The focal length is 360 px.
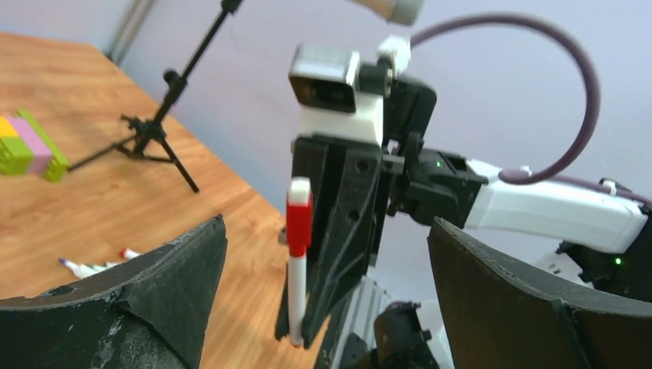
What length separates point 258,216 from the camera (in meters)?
0.670

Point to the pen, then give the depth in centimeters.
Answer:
(297, 296), 19.3 centimeters

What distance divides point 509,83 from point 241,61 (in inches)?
20.56

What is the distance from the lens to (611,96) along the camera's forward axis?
596 millimetres

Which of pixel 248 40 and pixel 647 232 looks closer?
pixel 647 232

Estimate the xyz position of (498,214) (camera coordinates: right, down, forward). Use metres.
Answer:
(0.167, 0.029, 0.338)

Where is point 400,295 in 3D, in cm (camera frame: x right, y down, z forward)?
(16.7, 24.8, 78.8)

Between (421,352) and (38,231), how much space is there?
1.444 feet

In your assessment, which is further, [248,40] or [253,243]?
[248,40]

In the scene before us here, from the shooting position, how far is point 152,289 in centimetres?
8.6

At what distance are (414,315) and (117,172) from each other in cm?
45.5

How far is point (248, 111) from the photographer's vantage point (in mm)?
760

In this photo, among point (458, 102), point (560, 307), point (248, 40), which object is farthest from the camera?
point (248, 40)

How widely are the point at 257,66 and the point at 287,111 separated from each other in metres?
0.110

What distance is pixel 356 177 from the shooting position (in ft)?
0.731

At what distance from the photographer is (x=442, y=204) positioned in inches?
12.45

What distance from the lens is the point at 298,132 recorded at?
74.5 centimetres

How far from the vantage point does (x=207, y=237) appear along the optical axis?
0.124 m
